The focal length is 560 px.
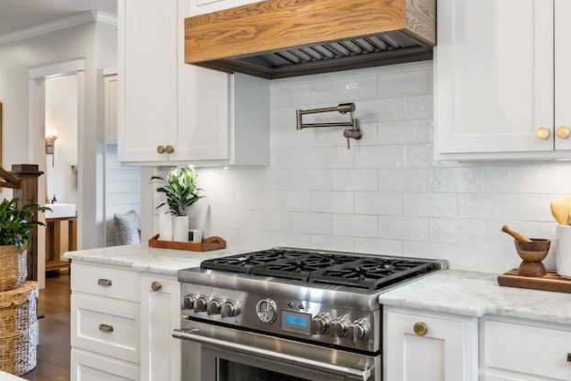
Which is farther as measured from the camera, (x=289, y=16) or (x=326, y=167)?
(x=326, y=167)

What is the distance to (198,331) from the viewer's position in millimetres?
2327

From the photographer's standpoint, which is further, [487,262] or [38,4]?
[38,4]

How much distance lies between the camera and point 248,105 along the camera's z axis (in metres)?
2.83

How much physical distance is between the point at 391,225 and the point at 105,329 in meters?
1.50

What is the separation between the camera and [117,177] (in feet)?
18.6

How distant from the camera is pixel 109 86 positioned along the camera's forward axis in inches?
212

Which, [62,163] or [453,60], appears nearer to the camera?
[453,60]

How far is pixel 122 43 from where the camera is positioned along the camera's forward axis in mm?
3127

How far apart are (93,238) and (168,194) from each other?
272 centimetres

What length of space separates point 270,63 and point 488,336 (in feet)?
5.63

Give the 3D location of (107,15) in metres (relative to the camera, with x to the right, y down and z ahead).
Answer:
(-1.78, -1.74, 5.60)

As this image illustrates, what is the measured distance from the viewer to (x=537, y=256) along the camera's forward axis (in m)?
2.04

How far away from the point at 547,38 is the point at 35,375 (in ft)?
11.9

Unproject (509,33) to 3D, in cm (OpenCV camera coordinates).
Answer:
(80, -56, 200)

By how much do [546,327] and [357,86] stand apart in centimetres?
143

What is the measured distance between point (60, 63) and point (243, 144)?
3.96 metres

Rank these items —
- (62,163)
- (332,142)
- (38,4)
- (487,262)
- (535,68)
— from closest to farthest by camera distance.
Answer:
(535,68) → (487,262) → (332,142) → (38,4) → (62,163)

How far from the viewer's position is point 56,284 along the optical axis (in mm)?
6540

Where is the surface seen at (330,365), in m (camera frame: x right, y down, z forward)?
(0.15, 0.60, 1.92)

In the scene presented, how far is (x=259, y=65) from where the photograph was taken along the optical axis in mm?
2788

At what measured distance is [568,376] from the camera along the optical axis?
1638 millimetres

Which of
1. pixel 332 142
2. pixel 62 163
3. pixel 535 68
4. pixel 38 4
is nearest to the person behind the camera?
pixel 535 68
